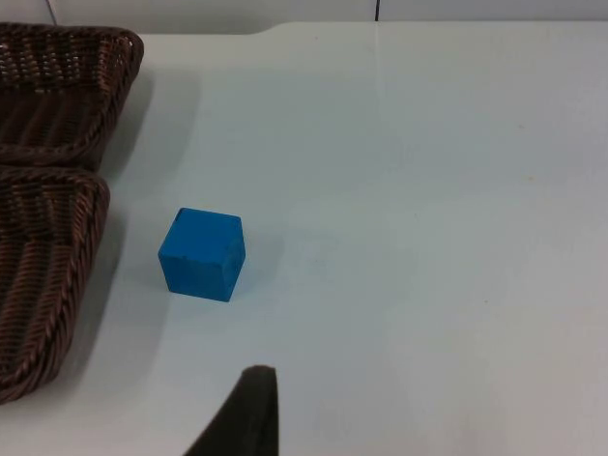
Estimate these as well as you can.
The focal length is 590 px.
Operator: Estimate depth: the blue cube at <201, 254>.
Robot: 434 millimetres.
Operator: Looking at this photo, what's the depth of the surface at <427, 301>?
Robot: 464 millimetres.
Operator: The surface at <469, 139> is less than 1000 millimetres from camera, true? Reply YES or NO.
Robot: YES.
